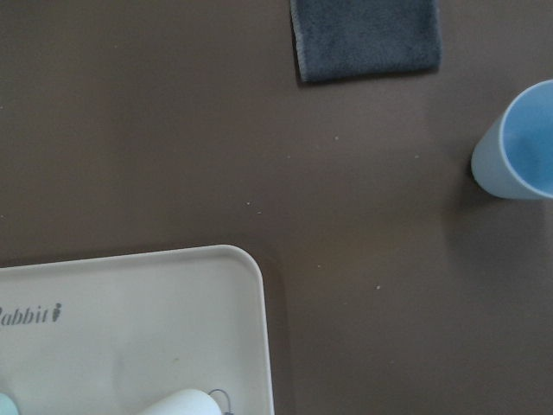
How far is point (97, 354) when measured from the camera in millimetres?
356

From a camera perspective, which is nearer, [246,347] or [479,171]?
[479,171]

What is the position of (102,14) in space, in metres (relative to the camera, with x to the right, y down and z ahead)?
(-0.171, -0.188, 0.389)

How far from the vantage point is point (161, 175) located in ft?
1.203

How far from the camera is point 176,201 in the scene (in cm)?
36.3

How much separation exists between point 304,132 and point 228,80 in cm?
8.6

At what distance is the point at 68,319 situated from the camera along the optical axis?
14.26 inches

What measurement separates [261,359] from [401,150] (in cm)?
21.4

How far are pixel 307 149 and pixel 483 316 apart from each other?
200 millimetres

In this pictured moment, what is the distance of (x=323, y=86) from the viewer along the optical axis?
35.6 cm

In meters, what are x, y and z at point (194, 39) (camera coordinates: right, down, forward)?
(-0.078, -0.157, 0.375)

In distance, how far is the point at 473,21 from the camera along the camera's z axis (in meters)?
0.344

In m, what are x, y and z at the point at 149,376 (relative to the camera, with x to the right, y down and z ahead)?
(-0.111, 0.149, 0.348)

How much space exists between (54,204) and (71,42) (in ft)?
0.523

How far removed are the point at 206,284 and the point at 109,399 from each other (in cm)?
13.3

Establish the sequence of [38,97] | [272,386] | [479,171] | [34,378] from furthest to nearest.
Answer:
1. [38,97]
2. [34,378]
3. [272,386]
4. [479,171]

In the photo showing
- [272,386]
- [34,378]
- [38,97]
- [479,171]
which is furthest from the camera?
[38,97]

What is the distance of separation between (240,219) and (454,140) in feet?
0.637

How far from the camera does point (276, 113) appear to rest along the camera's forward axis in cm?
35.9

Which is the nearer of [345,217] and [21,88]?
[345,217]

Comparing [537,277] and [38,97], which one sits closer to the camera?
[537,277]

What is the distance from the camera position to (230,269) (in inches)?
13.72

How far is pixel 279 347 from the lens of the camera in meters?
0.339
